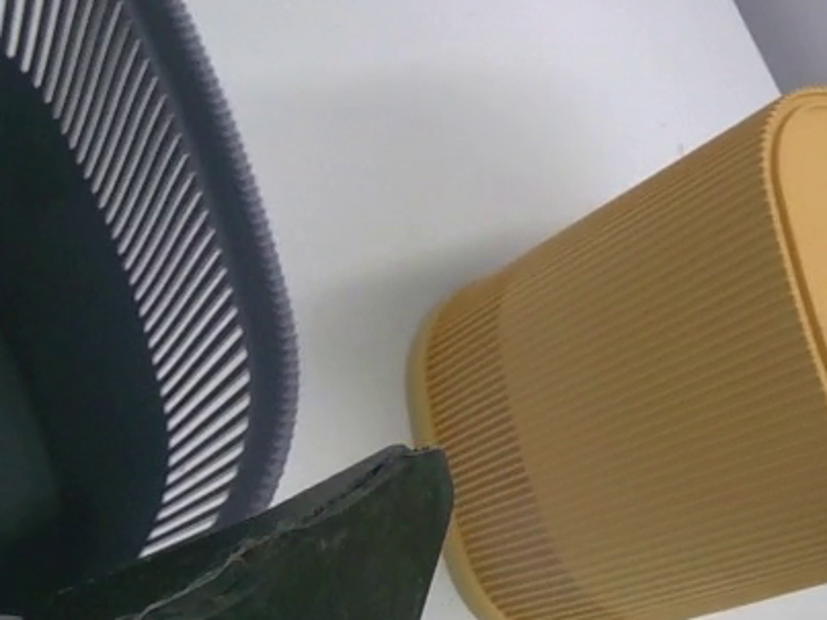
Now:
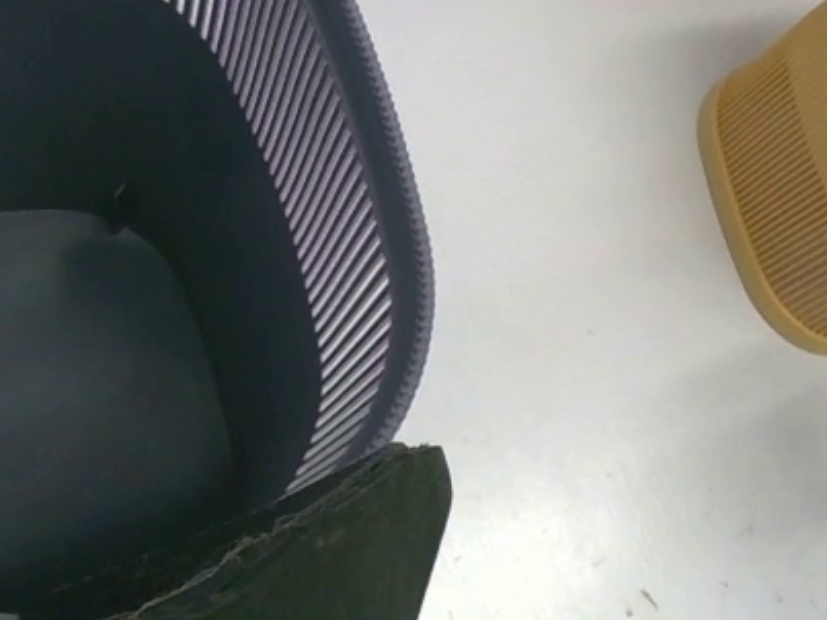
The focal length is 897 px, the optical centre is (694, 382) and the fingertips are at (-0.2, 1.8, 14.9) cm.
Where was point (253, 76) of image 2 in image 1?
[81, 114]
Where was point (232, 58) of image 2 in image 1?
[58, 94]
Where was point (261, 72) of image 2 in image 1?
[94, 113]
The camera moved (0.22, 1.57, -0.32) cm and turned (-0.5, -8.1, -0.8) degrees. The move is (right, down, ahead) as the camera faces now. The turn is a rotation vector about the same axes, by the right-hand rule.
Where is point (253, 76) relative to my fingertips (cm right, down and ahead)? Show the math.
Match in image 1: (81, 114)
Lens distortion: small
Without the rotation = (81, 114) rotated by (0.5, 8.1, 0.8) degrees = (254, 120)
Shift in y = 120 - 76 = 44 px
Pixels from centre = 120 - 382 = -262 px
Depth = (focal length * move down - pixels from centre * move ahead) / shift = (897 * 1.57 - (-262) * (-0.32)) / 44 = (1408.29 - 83.84) / 44 = 1324.45 / 44 = 30.1 cm
Right of the camera ≈ -15.1 cm
Down from the camera ≈ -10.5 cm
From the fingertips = (right, down, depth) - fingertips = (-15.1, -10.5, 30.1) - (-0.2, 1.8, 14.9) = (-14.9, -12.3, 15.2) cm
If I closed now, would that point be between the fingertips? no
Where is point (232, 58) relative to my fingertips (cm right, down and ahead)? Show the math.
Match in image 1: (58, 94)
Lens distortion: small
Without the rotation = (58, 94) rotated by (0.5, 8.1, 0.8) degrees = (235, 102)
Shift in y = 102 - 58 = 44 px
Pixels from centre = 102 - 382 = -280 px
Depth = (focal length * move down - pixels from centre * move ahead) / shift = (897 * 1.57 - (-280) * (-0.32)) / 44 = (1408.29 - 89.6) / 44 = 1318.69 / 44 = 30.0 cm
Right of the camera ≈ -15.7 cm
Down from the camera ≈ -11.1 cm
From the fingertips = (right, down, depth) - fingertips = (-15.7, -11.1, 30.0) - (-0.2, 1.8, 14.9) = (-15.5, -12.9, 15.1) cm
If I closed now, would that point be between the fingertips? no
